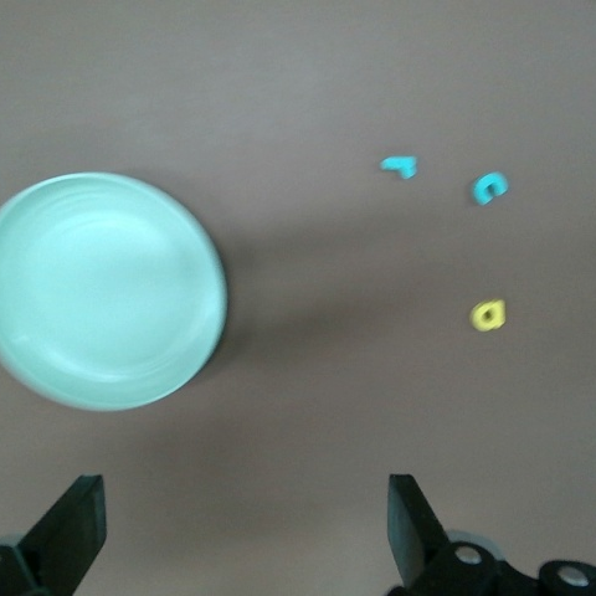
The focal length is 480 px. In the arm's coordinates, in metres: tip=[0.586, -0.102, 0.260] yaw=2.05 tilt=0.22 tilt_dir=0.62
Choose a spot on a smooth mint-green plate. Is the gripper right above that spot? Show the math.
Smooth mint-green plate: at (98, 292)
Where the gripper would land: (255, 284)
Gap right in the image ≈ -0.133 m
Gap up in the image ≈ -0.001 m
Image right, in the arm's axes = (cos(yaw), sin(yaw)) = (cos(2.05), sin(2.05)) = (-0.461, 0.887)
Image up, in the arm's axes = (-sin(yaw), cos(yaw)) = (-0.887, -0.461)
Move = gap right × image right + gap up × image up = -0.133 × (-0.461, 0.887) + (-0.001) × (-0.887, -0.461) = (0.062, -0.118) m
Goal = tip + move = (0.586, -0.102) + (0.062, -0.118) = (0.648, -0.220) m
Length of the move = √(0.062² + (-0.118)²) = 0.133 m
Lined up (within 0.02 m)? 0.133 ≥ 0.02, so no
